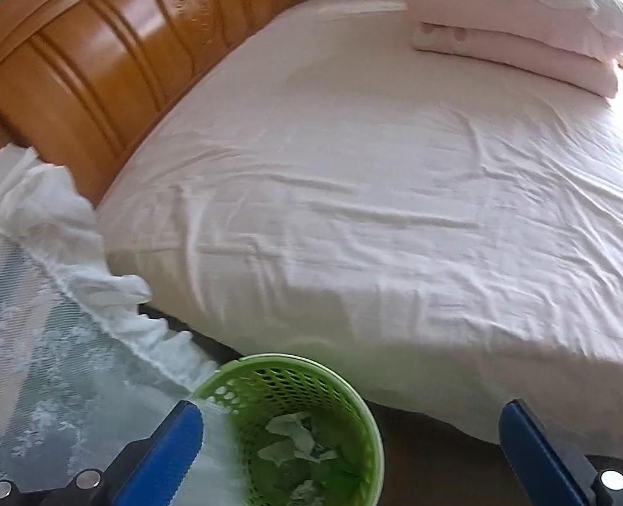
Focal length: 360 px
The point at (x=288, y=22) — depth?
1161 mm

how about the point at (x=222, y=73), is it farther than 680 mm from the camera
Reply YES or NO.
YES

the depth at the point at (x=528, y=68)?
804 mm

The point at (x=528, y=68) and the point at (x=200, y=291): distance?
1020 mm

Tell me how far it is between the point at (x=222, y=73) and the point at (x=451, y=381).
1010 mm

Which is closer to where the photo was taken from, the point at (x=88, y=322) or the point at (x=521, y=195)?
the point at (x=88, y=322)

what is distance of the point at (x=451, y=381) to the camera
440 mm

